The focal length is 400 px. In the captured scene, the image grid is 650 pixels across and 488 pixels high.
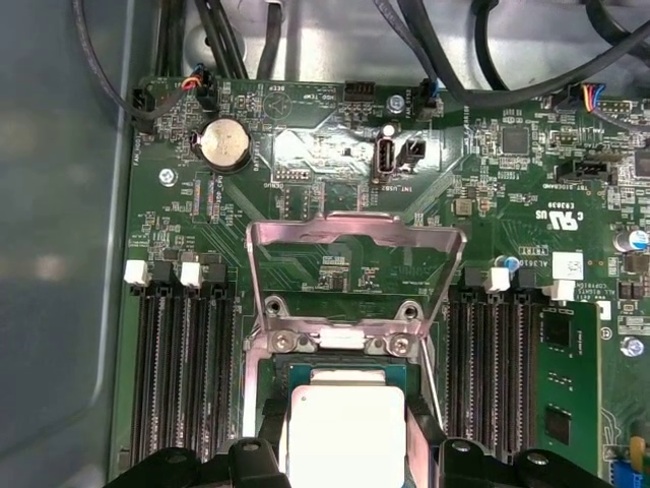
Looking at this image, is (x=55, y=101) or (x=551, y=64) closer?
(x=55, y=101)

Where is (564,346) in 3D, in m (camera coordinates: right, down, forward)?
(0.087, 0.035, 0.145)

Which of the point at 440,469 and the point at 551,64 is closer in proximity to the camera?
the point at 440,469

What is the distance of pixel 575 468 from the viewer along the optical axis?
96mm

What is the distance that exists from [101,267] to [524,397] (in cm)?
17.2

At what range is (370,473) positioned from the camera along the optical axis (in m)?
0.142

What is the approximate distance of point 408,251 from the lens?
0.167 m

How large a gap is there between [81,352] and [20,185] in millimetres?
63

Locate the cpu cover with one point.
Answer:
[355, 229]

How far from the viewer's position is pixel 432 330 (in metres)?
0.163

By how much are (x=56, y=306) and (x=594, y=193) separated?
0.688ft

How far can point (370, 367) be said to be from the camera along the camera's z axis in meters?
0.154

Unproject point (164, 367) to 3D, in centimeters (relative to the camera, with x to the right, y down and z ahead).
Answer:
(-6.3, 4.7, 15.9)

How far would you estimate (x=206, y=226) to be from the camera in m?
0.166

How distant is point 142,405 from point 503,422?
0.143 metres

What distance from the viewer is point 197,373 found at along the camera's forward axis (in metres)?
0.159

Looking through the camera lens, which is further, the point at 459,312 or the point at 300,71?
the point at 300,71

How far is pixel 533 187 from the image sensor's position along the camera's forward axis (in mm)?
170
